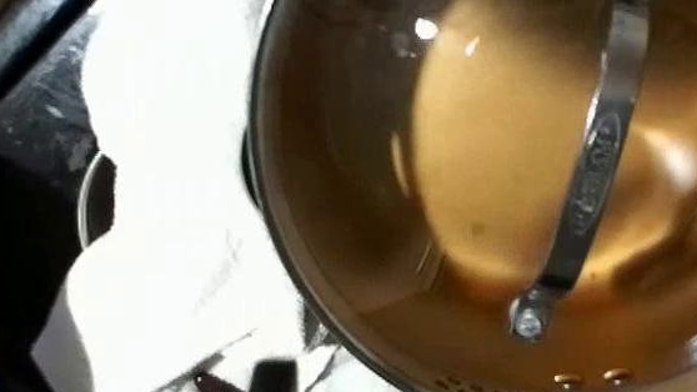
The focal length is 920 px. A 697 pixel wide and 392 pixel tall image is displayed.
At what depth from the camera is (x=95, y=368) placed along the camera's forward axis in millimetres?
427

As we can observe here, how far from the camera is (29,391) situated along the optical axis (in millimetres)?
496

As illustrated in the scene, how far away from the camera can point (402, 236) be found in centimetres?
43.4

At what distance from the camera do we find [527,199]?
0.45 metres

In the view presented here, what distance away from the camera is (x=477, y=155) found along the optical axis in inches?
17.59

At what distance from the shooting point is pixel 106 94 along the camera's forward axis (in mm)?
432

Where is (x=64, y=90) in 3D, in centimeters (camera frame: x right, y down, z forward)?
(-14.4, -5.3, 47.8)

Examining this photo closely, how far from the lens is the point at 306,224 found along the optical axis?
1.148 ft

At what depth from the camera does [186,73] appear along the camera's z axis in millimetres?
424

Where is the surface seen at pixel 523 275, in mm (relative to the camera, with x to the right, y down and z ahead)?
(87, 39, 450)

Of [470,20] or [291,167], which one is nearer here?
[291,167]

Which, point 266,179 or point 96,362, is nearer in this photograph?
point 266,179

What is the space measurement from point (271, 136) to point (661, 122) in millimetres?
191

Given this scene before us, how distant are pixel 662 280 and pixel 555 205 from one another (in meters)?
0.07

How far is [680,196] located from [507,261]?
8.6 centimetres

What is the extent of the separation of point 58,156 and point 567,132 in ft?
0.85

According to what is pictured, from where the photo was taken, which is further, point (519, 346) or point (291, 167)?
point (519, 346)
